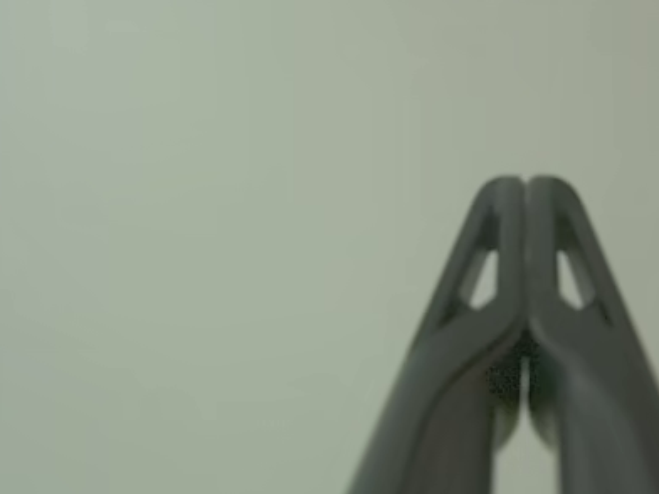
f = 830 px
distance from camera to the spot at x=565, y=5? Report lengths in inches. Maybe 24.1 inches.
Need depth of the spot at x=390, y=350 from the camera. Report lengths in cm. That's 81.8 centimeters.
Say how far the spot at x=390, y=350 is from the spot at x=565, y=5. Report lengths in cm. The distance is about 37.4 centimeters.
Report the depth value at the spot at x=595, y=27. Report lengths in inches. 24.2 inches.
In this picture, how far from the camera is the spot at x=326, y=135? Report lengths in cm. It's about 71.4 centimeters away.
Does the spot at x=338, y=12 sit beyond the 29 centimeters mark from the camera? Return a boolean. true
